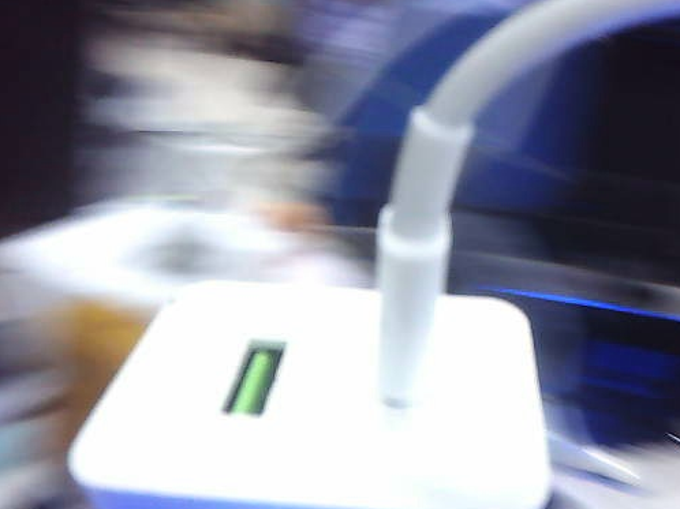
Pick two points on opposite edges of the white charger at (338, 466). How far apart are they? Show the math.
Physical size ~ 4.4 cm
Edge pixels: (70, 466), (548, 466)
Size in pixels = 548 - 70 = 478 px
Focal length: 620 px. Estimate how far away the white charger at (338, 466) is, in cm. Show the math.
Distance = focal length * physical size / size in pixels = 620 * 4.4 / 478 = 5.7 cm
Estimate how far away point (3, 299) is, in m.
0.512
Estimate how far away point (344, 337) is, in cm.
7.0
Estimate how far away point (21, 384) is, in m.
0.407
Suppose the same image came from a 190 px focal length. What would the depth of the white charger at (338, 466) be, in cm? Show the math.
Distance = focal length * physical size / size in pixels = 190 * 4.4 / 478 = 1.7 cm
